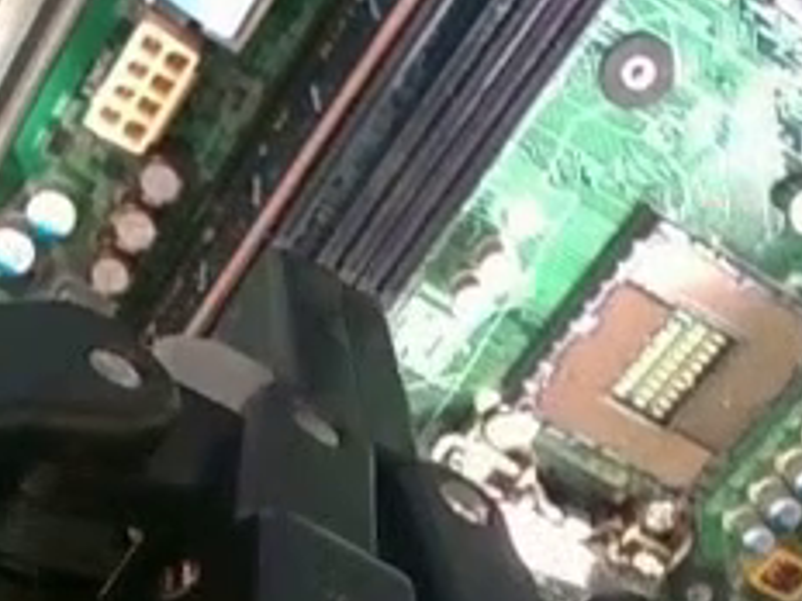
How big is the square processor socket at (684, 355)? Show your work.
Physical size ~ 4.0 cm
Endpoints: (615, 456), (740, 274)
Size in the image = sqrt((740 - 615)**2 + (456 - 274)**2) = 221 px
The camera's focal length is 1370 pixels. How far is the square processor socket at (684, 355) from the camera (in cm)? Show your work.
Distance from the camera = focal length * physical size / size in the image = 1370 * 4.0 / 221 = 24.8 cm
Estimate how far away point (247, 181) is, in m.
0.207
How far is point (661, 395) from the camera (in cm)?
24.5
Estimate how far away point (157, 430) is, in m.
0.111
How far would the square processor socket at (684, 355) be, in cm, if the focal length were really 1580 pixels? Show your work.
Distance from the camera = focal length * physical size / size in the image = 1580 * 4.0 / 221 = 28.6 cm
